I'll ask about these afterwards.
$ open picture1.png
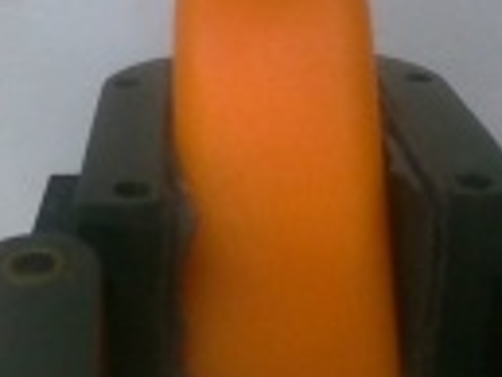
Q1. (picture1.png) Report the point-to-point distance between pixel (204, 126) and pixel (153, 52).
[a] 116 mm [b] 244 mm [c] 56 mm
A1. a

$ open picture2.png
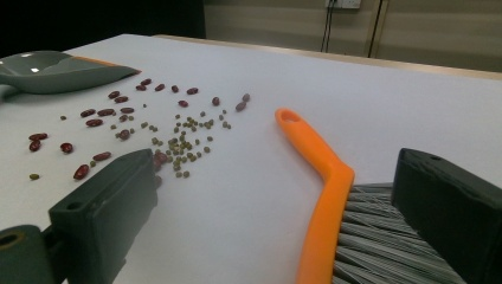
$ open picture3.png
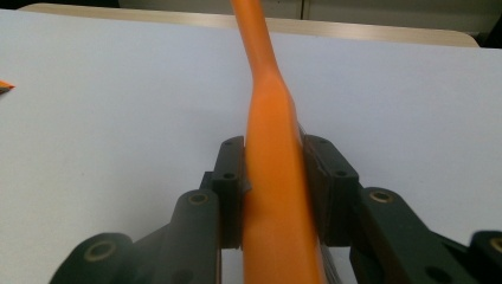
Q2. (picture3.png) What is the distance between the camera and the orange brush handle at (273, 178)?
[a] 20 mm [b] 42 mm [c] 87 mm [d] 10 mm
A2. c

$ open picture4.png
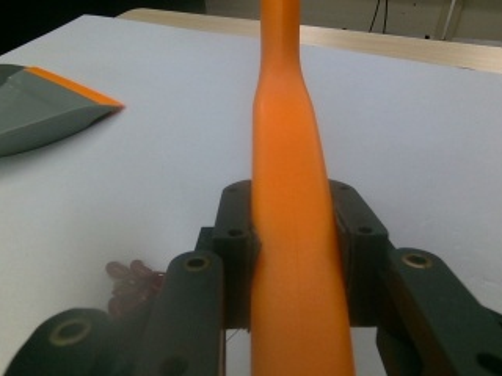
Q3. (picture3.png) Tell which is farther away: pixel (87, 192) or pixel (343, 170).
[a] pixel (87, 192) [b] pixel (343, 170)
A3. a

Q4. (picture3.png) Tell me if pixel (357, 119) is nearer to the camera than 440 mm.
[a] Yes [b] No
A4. a

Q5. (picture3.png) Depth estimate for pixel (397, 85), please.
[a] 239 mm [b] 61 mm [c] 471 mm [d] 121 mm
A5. a

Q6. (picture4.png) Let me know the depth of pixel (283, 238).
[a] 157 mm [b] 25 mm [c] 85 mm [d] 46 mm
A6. c

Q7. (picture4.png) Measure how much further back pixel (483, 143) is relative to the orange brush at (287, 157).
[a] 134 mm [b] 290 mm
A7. a

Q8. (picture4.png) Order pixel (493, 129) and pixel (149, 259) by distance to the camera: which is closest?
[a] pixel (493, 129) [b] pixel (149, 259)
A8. b

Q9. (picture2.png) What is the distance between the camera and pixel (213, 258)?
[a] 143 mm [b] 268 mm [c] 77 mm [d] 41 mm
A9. a

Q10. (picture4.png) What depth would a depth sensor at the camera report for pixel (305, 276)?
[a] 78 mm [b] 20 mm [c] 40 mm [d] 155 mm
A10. a

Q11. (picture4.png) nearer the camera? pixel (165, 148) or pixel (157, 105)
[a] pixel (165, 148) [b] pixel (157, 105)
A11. a

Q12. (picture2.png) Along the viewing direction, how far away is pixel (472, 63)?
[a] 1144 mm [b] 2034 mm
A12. a

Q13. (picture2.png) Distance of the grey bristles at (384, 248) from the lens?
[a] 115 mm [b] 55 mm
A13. a

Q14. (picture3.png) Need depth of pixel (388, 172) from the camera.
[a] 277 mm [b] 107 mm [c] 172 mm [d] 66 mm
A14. c

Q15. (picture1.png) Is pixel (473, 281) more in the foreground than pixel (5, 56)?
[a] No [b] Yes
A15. b

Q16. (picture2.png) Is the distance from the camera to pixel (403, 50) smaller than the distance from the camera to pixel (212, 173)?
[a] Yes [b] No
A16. b

